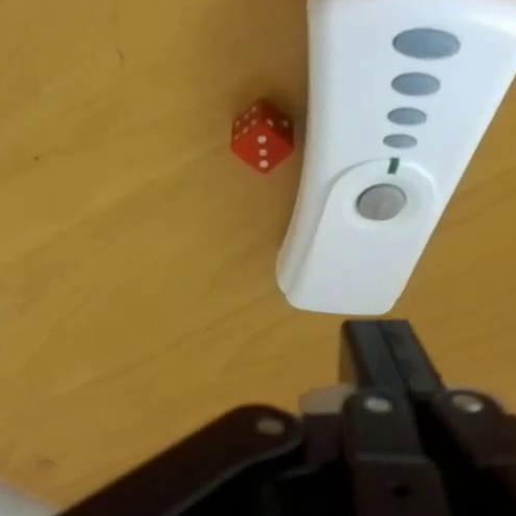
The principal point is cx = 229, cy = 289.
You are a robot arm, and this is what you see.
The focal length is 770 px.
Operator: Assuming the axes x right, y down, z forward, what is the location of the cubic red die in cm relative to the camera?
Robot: 1.1, -4.9, 24.5
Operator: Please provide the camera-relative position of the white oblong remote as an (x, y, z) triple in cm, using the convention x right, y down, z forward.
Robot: 4.8, -4.6, 21.9
